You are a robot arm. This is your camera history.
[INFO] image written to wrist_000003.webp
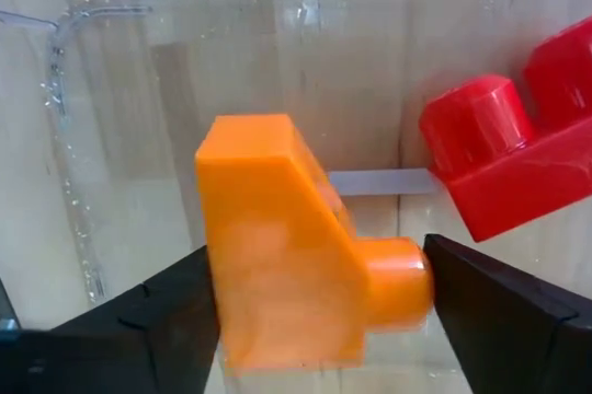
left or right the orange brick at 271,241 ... left
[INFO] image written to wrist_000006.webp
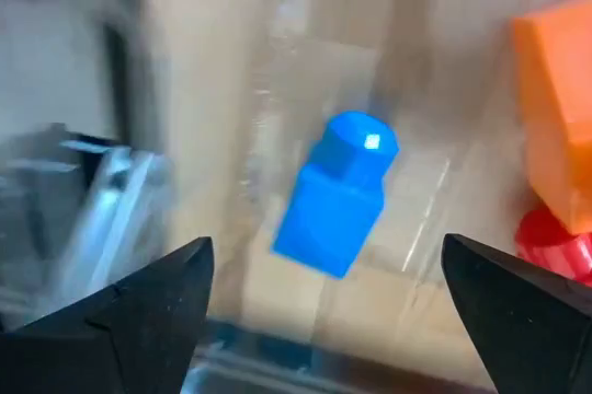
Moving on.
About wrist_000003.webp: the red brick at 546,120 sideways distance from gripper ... right by 5.6cm
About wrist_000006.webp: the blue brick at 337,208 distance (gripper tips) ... 2.3cm
